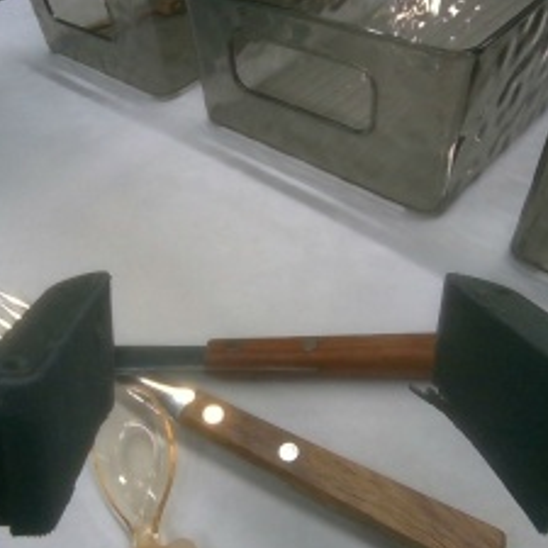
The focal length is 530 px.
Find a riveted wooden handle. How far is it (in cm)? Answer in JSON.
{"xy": [437, 532], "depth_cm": 14.2}
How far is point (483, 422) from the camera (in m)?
0.087
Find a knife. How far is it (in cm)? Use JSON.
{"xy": [383, 354], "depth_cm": 17.8}
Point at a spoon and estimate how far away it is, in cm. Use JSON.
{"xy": [135, 444], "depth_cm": 18.2}
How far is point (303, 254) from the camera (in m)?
0.230
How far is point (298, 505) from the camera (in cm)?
16.2
